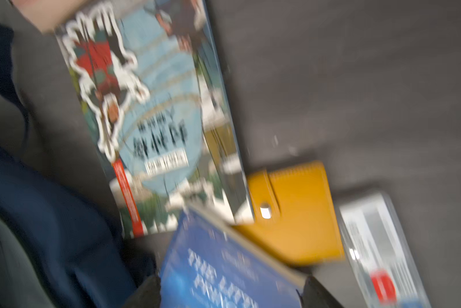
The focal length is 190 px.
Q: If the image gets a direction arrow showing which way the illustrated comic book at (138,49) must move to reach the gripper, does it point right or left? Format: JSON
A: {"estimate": "right"}
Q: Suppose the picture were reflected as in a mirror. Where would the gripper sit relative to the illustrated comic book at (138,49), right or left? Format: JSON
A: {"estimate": "left"}
